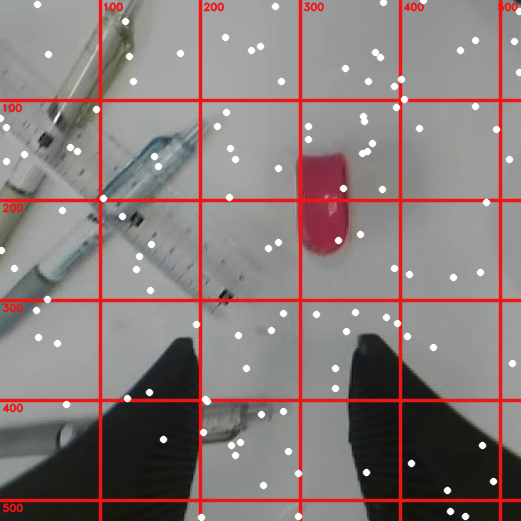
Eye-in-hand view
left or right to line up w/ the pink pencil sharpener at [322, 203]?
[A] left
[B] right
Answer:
B
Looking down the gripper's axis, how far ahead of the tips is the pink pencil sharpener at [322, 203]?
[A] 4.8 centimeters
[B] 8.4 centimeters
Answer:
B
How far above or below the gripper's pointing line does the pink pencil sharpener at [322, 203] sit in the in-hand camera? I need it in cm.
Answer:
Up 0.4 centimeters
